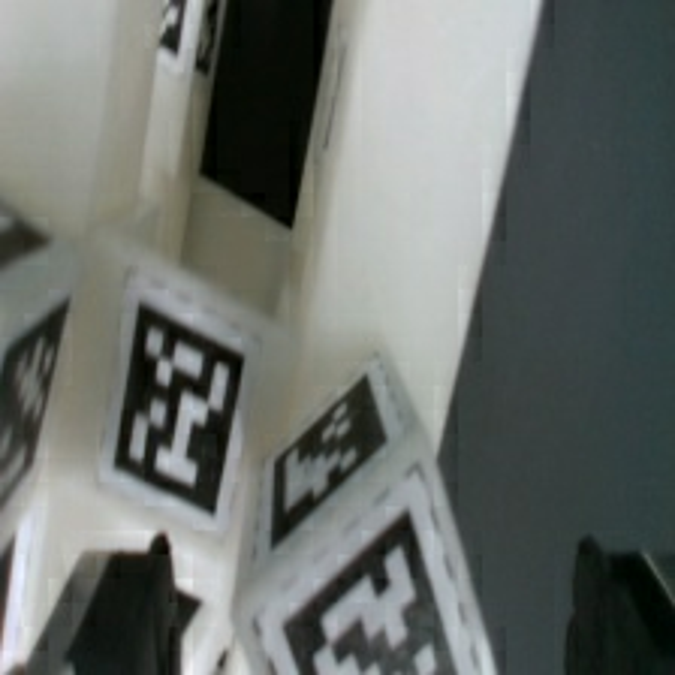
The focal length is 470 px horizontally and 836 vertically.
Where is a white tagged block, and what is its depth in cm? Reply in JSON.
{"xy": [173, 441], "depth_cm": 9.0}
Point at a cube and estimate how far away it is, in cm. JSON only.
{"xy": [372, 574], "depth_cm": 6.4}
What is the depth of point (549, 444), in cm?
21.2
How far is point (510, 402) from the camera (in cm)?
20.8
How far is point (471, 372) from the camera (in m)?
0.204
